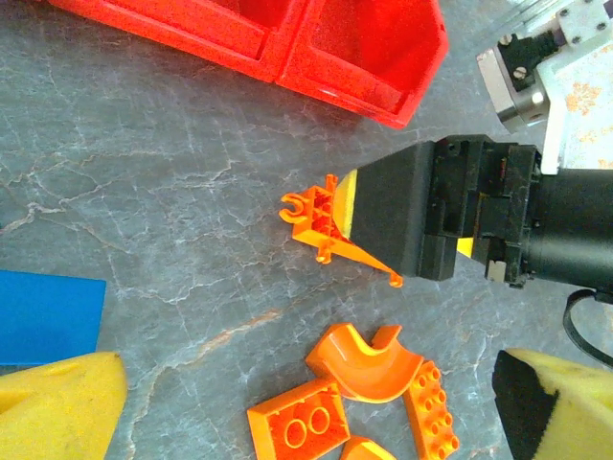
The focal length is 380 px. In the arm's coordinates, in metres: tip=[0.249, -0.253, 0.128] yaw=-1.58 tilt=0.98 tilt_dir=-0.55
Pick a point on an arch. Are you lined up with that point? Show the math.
Arch: pixel (369, 359)
Where the gripper would land if lowered straight down: (162, 368)
Offset right in the picture ≈ 0.124 m
Offset up in the picture ≈ 0.004 m
Picture right, in the arm's axes = (cos(yaw), sin(yaw)) = (cos(-1.58), sin(-1.58)) = (-0.009, -1.000)
Picture up, in the arm's axes = (-sin(yaw), cos(yaw)) = (1.000, -0.009)
Move = offset right · picture right + offset up · picture up = 0.124 · (-0.009, -1.000) + 0.004 · (1.000, -0.009) = (0.003, -0.124) m
Goal = tip + move = (0.249, -0.253) + (0.003, -0.124) = (0.252, -0.377) m
Distance to move = √(0.003² + (-0.124)²) = 0.124 m
Lined up (within 0.02 m)? 0.124 ≥ 0.02, so no
